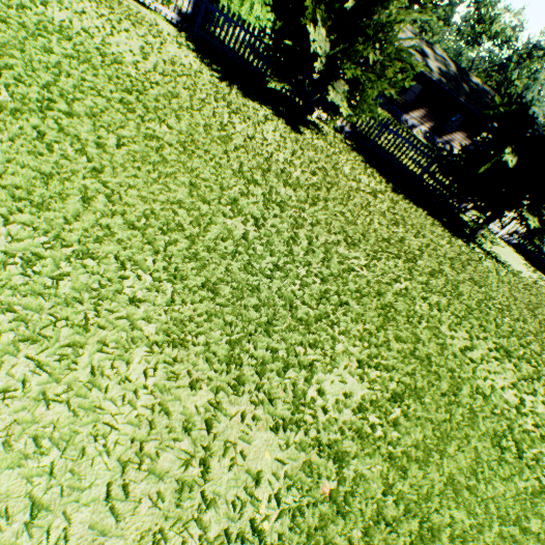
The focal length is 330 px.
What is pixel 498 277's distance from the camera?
10021mm

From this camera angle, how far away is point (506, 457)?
13.3 feet

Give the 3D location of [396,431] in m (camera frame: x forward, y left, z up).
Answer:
(3.46, -1.29, -1.66)

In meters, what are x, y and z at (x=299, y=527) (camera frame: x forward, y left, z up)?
(2.32, -0.19, -1.79)

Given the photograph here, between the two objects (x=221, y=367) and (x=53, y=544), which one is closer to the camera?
(x=53, y=544)

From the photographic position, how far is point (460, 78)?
3151cm

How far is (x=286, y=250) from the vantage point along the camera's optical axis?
4.76m

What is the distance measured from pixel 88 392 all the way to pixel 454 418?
4.06m

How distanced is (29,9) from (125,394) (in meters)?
7.74

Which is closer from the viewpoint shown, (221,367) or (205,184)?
(221,367)

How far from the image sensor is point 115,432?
2159 mm

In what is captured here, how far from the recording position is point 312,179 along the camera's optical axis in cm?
751

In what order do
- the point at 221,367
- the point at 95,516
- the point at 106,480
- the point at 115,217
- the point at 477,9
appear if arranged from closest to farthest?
the point at 95,516
the point at 106,480
the point at 221,367
the point at 115,217
the point at 477,9

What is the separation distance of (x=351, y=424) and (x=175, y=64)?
890 centimetres

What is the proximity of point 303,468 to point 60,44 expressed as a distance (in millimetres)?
7417

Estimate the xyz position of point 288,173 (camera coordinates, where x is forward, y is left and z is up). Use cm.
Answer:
(692, -33, 206)

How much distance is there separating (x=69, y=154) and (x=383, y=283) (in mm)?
4899

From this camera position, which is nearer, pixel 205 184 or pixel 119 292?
pixel 119 292

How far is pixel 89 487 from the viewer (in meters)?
1.80

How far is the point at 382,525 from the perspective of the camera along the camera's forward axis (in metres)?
2.61

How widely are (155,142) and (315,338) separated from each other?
3.80 m

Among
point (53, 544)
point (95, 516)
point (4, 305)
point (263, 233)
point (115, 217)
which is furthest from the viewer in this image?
point (263, 233)

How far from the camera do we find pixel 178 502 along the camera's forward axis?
6.71ft
